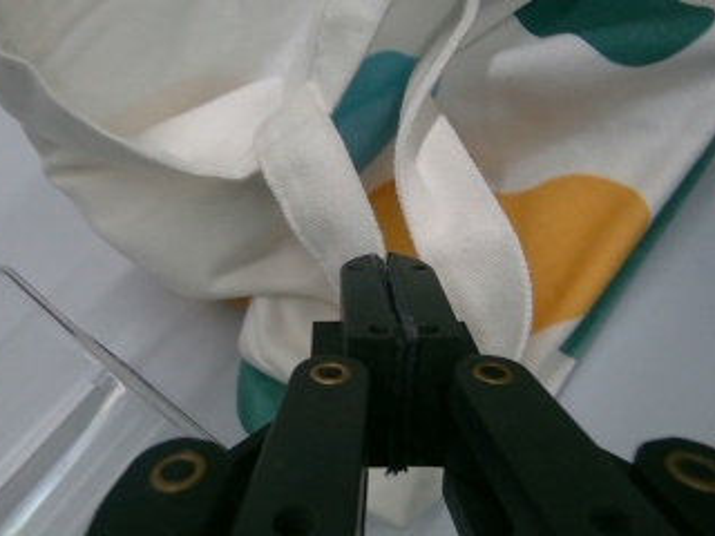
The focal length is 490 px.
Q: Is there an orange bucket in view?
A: No
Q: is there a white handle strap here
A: Yes
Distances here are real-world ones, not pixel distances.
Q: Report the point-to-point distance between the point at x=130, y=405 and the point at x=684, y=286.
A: That's roughly 9.1 in.
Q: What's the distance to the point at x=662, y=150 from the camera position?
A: It's roughly 8.0 in from the lens.
